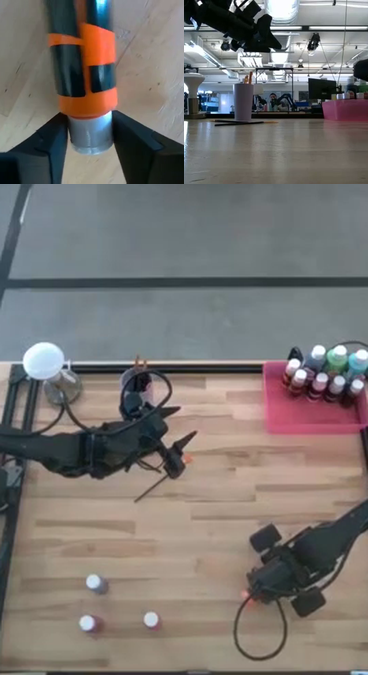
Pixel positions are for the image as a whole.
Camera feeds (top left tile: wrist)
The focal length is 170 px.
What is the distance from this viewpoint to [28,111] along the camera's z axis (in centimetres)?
10.9

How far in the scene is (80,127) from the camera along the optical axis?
0.091 meters

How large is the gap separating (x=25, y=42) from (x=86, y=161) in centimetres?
9.3

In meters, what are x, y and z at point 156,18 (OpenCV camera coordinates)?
(0.040, -0.046, 0.106)

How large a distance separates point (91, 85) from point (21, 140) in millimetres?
69

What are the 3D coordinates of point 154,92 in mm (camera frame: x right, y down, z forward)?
(42, 0, 117)

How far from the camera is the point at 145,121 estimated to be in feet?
0.398

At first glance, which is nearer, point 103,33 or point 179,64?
point 103,33

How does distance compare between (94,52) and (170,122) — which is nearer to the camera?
(94,52)

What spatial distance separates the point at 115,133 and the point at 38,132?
45 mm

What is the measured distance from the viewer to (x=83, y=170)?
125 mm

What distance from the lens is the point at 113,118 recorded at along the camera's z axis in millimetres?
99

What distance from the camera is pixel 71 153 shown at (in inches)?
4.74

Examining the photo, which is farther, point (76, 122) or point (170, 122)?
point (170, 122)

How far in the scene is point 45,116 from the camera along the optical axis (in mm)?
112

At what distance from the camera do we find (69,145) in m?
0.118

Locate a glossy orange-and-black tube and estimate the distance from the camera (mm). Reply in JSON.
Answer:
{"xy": [80, 67], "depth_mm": 81}
